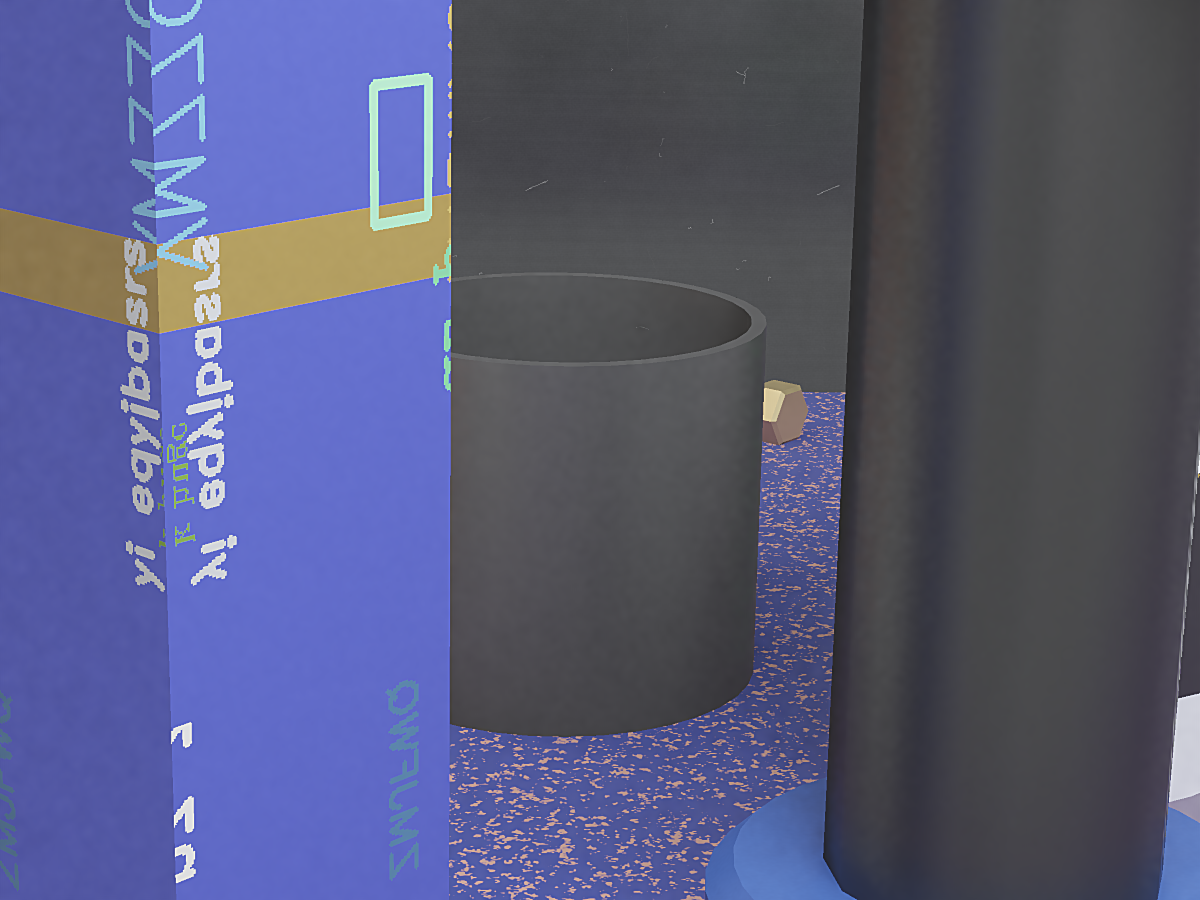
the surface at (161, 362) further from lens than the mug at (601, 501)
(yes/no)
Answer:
no
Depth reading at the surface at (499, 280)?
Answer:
about 21.8 inches
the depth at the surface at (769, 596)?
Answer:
about 22.9 inches
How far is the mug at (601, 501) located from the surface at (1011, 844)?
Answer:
about 6.4 inches
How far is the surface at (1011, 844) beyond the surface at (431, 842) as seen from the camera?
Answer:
about 1.8 inches
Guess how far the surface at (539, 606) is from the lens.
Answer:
about 19.4 inches
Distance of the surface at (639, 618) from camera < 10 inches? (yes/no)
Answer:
no
